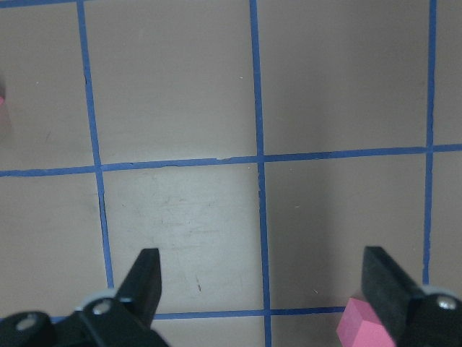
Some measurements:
Q: depth from camera for the pink cube @ (359, 329)
Measure in mm. Format: JSON
A: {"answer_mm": 450}
Q: How far do you have to raise or lower the gripper, in its own frame, to point straight at the pink cube @ (359, 329)? Measure in mm. Format: JSON Positive means up.
A: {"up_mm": -226}
Q: In the left-right direction, how far is the pink cube @ (359, 329) from the fingers? Measure in mm. Format: JSON Positive means left.
A: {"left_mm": -147}
